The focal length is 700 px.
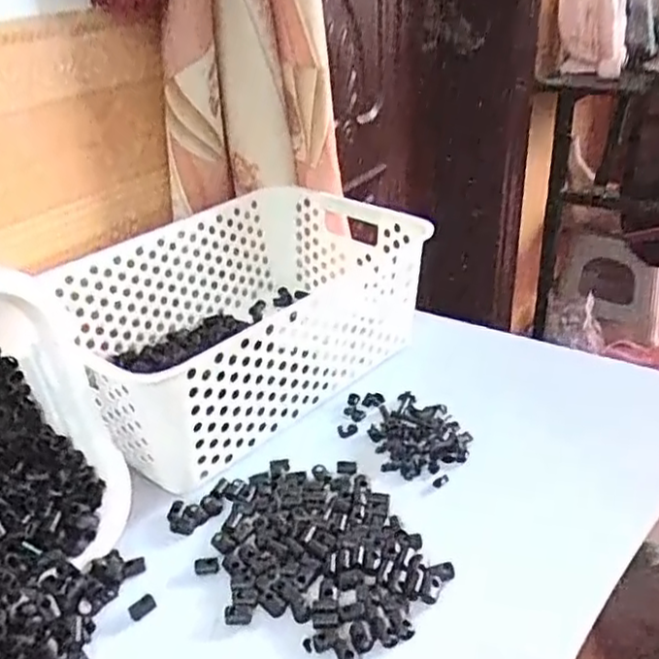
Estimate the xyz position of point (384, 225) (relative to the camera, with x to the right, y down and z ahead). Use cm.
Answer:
(4.9, -9.2, 62.3)

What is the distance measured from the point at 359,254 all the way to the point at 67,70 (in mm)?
294

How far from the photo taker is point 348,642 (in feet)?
1.258

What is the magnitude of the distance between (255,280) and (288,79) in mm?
195

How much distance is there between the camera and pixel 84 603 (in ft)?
1.336

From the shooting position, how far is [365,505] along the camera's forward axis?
0.469m

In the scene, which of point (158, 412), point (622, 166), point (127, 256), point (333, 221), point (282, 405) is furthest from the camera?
point (622, 166)

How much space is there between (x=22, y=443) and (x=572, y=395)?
1.384ft

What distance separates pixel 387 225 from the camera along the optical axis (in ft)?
2.030

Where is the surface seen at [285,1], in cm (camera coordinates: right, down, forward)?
(-3.8, -28.6, 61.0)

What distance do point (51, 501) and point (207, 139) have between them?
36.5cm

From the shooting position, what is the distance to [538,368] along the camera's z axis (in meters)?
0.604

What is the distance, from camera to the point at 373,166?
54.27 inches

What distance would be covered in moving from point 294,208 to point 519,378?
268 millimetres

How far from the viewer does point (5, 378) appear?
44.2 centimetres

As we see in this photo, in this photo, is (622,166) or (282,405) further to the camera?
(622,166)

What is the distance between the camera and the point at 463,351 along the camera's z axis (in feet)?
2.052

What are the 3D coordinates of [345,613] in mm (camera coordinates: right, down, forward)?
(9, 161, 400)

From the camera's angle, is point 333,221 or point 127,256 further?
point 333,221

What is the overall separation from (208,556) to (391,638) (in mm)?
127

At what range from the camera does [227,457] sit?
19.84 inches

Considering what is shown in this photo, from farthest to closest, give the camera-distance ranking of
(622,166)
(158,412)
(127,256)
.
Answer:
(622,166) → (127,256) → (158,412)
